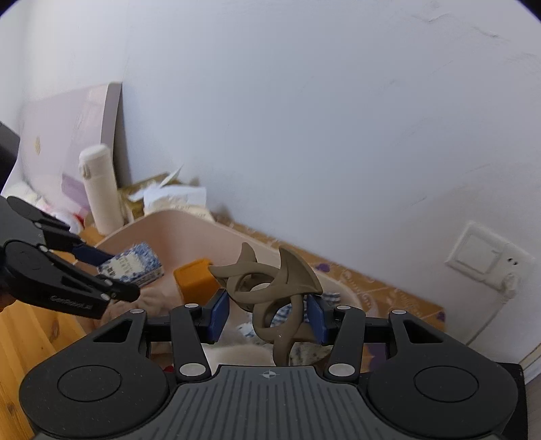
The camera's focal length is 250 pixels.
Q1. Estimate the distance between the camera and the surface at (262, 21). Answer in mm. Leave out the unit.
A1. 280

Q2. ok so the surface at (164, 223) and the surface at (96, 93), which one is further away from the camera in this shot
A2. surface at (96, 93)

Q3. For the log: distance between the surface at (164, 223) and the surface at (262, 21) (mm)? Leave out the unit.
A3. 343

Q4. Say whether the surface at (355, 156) sits closer to the lens than the surface at (146, 173) does.
A4. Yes

Q5. How far away does the surface at (269, 102) sit from the point where this was shot (mm)? Leave out the unit.
A5. 357

Q6. How far into the scene is the surface at (464, 336), counting from the camera (mm)? Leave out the unit.
A6. 363

Q7. If you measured straight from the surface at (146, 173) to the surface at (269, 102) with a ruler, what would you get (mm)? Leave out the unit.
A7. 391

